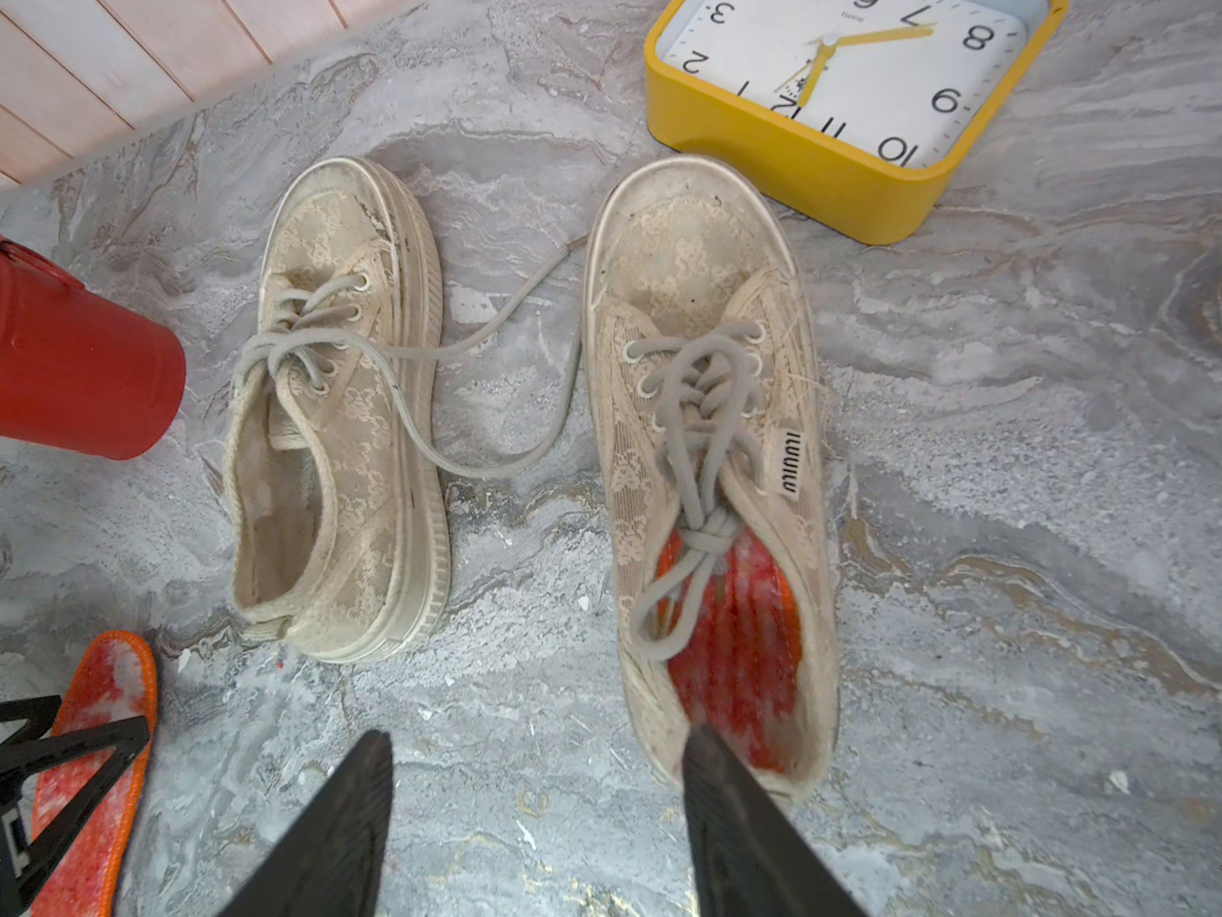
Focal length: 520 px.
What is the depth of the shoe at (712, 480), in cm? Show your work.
True size ≈ 7.7 cm
Edge pixels: (606, 493), (820, 467)
Apparent size = √((820 − 606)² + (493 − 467)²) = 216 px
Depth = focal length × true size / apparent size = 520 × 7.7 / 216 = 18.5 cm
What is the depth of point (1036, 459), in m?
0.211
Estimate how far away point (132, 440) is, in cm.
33.5
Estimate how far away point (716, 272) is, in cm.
21.3
